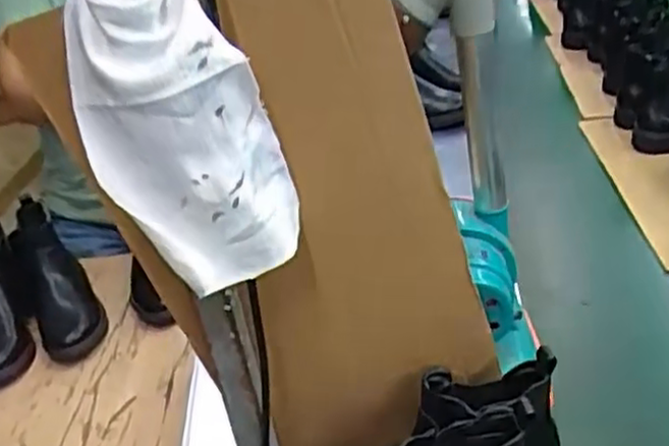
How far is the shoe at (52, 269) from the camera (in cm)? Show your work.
Opposite edges: (25, 195), (78, 361)
Physical size across the view ≈ 27.1 cm
Size in pixels = √((78 − 25)² + (361 − 195)²) = 174 px
Focal length ≈ 720 px
Distance from the camera = focal length × physical size ÷ size in pixels = 720 × 27.1 ÷ 174 = 112.1 cm
